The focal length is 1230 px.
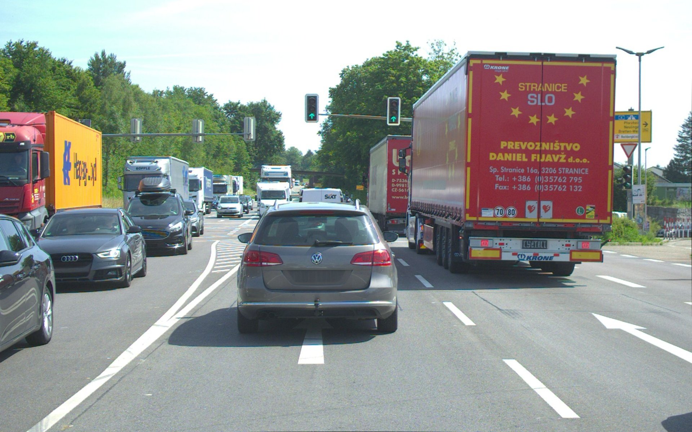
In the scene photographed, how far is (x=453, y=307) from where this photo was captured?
55.2 ft

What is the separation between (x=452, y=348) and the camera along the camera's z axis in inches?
489

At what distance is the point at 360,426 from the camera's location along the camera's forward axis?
8360 millimetres

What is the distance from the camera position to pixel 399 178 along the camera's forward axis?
48.0 meters

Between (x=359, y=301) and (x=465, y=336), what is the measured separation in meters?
1.82

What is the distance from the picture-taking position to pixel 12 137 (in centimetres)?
3182

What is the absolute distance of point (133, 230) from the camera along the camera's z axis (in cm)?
2355

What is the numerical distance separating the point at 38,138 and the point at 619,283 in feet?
53.8

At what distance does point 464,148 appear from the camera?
919 inches

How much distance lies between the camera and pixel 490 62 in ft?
68.4

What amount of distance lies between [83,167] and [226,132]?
31.5m

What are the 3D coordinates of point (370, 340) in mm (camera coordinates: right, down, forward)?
(285, 1370, 13162)

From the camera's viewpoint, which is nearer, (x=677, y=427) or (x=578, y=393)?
(x=677, y=427)

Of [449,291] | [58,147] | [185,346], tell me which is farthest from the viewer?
[58,147]

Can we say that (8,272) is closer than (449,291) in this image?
Yes

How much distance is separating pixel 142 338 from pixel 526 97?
9.62 m

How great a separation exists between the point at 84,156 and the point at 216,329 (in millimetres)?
25164

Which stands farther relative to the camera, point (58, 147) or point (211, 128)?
point (211, 128)

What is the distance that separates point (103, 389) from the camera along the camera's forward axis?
9928mm

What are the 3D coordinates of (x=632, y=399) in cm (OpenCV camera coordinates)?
(221, 143, 945)

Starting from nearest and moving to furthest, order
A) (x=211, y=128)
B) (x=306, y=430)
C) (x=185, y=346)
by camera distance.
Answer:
(x=306, y=430)
(x=185, y=346)
(x=211, y=128)

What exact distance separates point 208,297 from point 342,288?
6.46 m

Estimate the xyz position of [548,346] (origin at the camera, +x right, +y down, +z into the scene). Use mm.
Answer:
(2100, 1374, 12697)
